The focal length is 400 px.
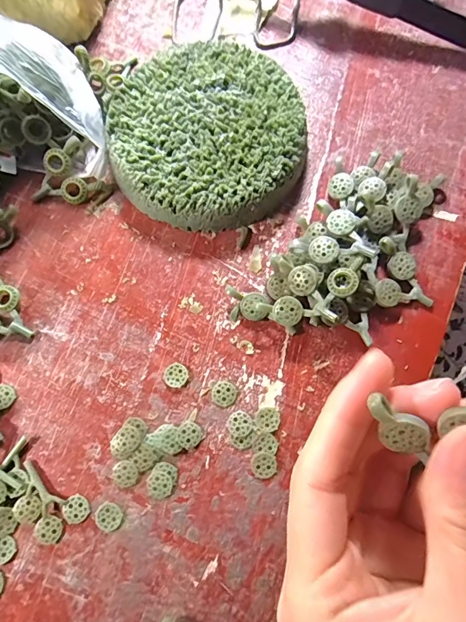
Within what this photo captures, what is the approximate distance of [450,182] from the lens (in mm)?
222

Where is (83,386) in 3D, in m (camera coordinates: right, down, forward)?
(-0.073, 0.037, 0.198)

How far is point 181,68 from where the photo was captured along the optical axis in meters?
0.217

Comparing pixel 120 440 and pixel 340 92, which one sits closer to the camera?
pixel 120 440

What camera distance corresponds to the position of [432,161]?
225mm

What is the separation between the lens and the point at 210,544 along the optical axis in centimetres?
17.9

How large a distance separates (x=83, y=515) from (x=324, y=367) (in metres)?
0.130

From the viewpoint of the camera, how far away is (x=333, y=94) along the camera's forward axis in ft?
0.782

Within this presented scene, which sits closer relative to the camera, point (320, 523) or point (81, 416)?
point (320, 523)

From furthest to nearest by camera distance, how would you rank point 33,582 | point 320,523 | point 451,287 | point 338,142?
point 338,142
point 451,287
point 33,582
point 320,523

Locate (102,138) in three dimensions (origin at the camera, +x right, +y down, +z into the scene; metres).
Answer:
(-0.066, -0.088, 0.206)

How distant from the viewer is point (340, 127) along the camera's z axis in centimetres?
23.2

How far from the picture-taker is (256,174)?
0.663 ft

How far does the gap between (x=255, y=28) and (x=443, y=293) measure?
0.634 ft

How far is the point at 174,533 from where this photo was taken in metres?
0.180

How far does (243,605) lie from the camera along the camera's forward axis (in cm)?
17.3

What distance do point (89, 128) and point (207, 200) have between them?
7.0 cm

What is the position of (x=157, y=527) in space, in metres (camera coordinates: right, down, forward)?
(-0.034, 0.097, 0.181)

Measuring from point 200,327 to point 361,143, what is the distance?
139mm

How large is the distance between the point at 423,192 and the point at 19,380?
0.229 meters

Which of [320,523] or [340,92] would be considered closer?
[320,523]

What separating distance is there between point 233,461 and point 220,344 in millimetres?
55

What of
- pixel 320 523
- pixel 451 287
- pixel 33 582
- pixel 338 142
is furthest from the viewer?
pixel 338 142
